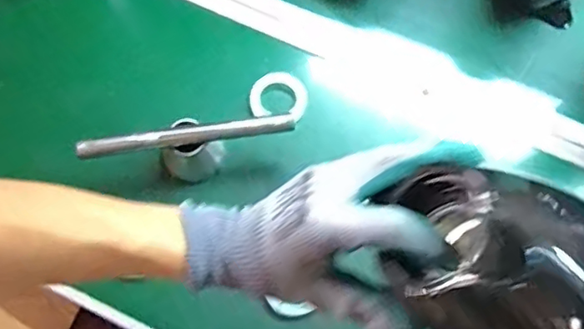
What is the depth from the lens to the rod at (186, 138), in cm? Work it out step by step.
Edges: (76, 151), (295, 122)
Real size across the view ≈ 20.4 cm
Size in pixels = √((295 − 76)² + (151 − 122)²) = 221 px
Focal length ≈ 580 px
Distance = focal length × real size ÷ size in pixels = 580 × 20.4 ÷ 221 = 53.5 cm
